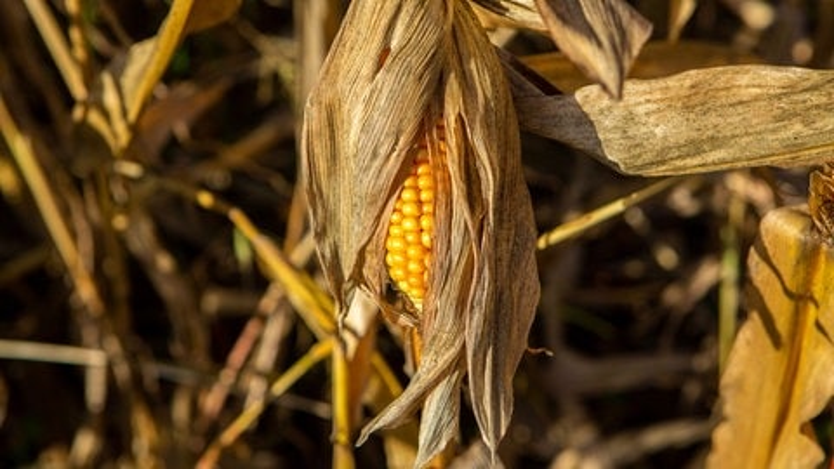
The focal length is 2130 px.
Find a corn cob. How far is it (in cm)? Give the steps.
Pixel: (412, 230)
Opposite edges: (409, 299), (423, 143)
Size in the image = √((423 − 409)² + (299 − 143)²) = 157 px
Real size ≈ 9.5 cm
Depth = focal length × real size / size in the image = 2130 × 9.5 / 157 = 128.9 cm
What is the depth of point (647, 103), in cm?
129.2
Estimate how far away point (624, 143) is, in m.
1.294
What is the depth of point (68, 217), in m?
1.817
